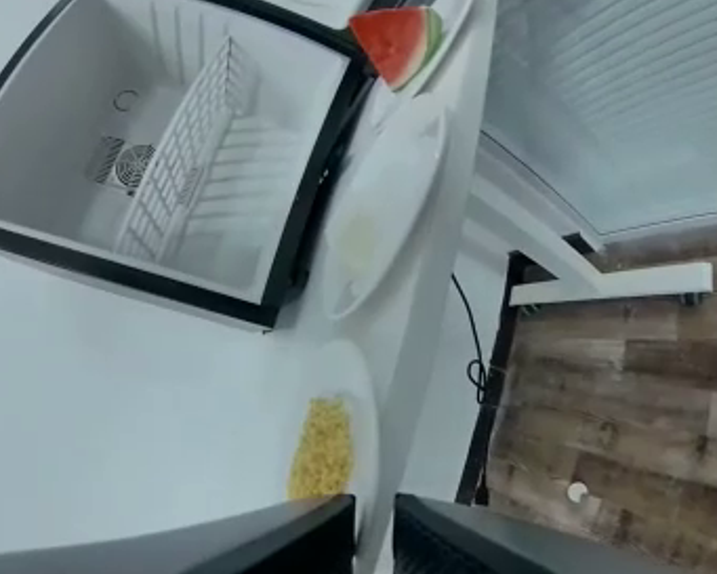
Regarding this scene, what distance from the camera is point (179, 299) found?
31.2 cm

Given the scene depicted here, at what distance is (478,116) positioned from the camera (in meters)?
0.168

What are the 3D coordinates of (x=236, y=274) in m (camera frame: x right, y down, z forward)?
(-0.206, -0.025, 0.526)

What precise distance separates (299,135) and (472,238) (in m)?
0.600

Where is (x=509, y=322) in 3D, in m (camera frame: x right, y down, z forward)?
(0.492, 0.106, 0.965)

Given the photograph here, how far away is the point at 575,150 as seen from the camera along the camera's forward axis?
57.1 cm

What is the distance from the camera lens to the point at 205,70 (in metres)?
0.388

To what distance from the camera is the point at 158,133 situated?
50.8 centimetres

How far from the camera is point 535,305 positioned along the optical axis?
35.71 inches

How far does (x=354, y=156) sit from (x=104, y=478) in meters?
0.781

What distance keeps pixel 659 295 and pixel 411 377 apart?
0.833m

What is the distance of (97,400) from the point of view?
52.9 cm

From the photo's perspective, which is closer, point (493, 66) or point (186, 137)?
point (186, 137)

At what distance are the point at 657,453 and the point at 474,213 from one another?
65.3 cm

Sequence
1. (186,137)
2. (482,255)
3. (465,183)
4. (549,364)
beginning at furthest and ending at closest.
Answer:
(482,255) → (549,364) → (186,137) → (465,183)

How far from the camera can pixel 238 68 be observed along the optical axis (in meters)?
0.470

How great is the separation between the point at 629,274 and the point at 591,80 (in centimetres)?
44.8

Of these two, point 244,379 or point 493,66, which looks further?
point 244,379

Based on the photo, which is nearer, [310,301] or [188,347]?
[310,301]

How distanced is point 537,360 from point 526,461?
0.985 ft

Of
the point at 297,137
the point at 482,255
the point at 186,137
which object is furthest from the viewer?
the point at 482,255

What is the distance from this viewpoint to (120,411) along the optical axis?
0.543 meters

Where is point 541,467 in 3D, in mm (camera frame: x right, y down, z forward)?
(500, 477, 693)
